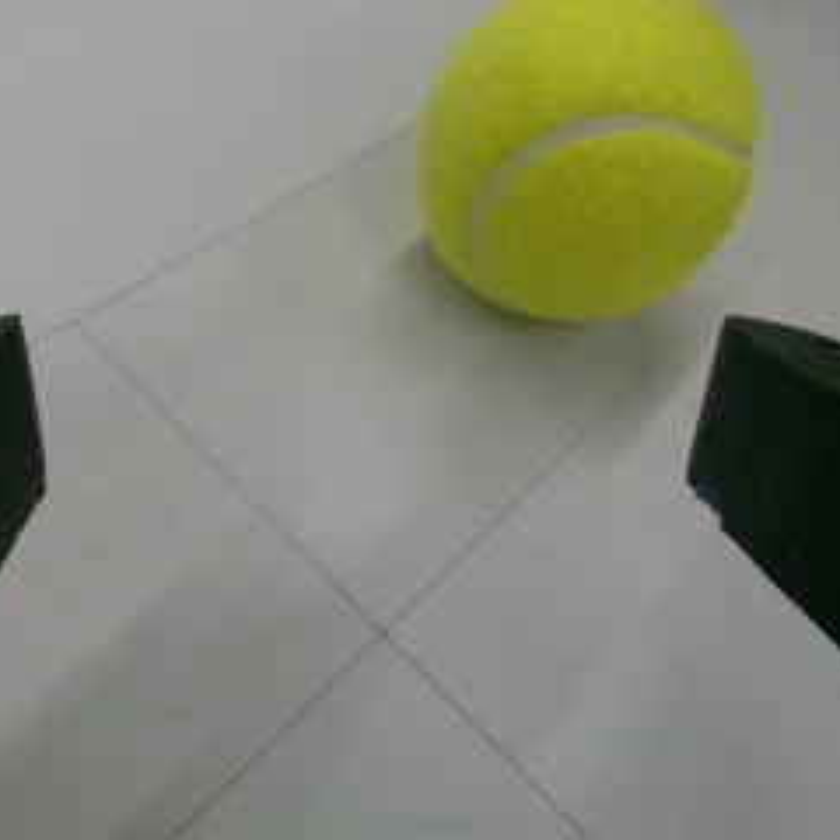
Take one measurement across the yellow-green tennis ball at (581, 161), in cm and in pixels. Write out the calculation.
Real size: about 5.9 cm
Edge pixels: (418, 161), (750, 161)
Size in the image = 750 - 418 = 332 px
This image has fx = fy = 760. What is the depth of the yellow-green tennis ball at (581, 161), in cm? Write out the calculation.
Distance from the camera = focal length * real size / size in the image = 760 * 5.9 / 332 = 13.5 cm
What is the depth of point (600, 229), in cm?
13.2
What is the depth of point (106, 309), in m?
0.166
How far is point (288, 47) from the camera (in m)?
0.230
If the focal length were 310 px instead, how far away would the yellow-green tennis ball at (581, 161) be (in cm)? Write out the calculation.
Distance from the camera = focal length * real size / size in the image = 310 * 5.9 / 332 = 5.5 cm
